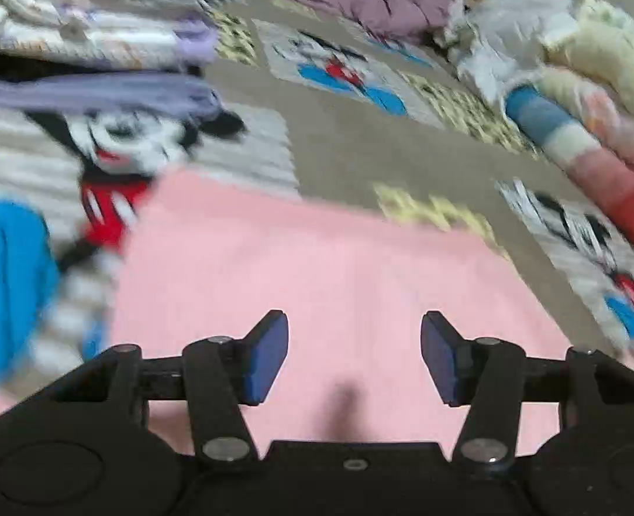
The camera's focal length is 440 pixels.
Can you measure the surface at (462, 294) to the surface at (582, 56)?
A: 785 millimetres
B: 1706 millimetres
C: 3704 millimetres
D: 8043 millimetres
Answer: A
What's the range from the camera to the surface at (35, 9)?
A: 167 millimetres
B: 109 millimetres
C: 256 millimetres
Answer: C
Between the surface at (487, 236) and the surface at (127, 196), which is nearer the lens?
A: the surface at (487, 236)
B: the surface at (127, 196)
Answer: B
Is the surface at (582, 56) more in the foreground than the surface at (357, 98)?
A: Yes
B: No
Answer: B
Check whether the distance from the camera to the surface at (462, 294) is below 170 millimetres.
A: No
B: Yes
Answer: A
